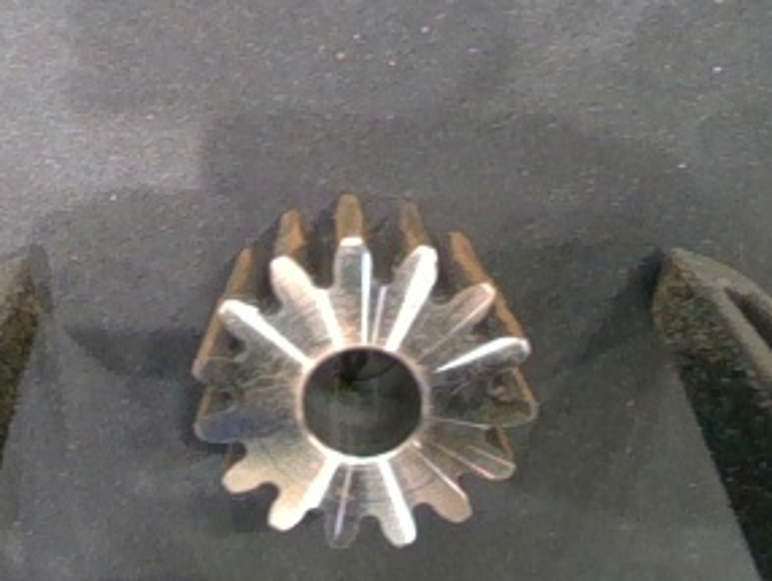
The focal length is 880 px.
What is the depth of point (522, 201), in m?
0.121
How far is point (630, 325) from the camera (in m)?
0.126
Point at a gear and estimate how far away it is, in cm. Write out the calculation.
Pixel: (368, 393)
Edge pixels: (213, 315), (504, 431)
Span in the image = √((504 - 213)² + (431 - 315)²) = 313 px
True span ≈ 4.0 cm
Distance = focal length × true span / span in the image = 880 × 4.0 / 313 = 11.2 cm
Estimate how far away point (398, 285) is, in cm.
10.8
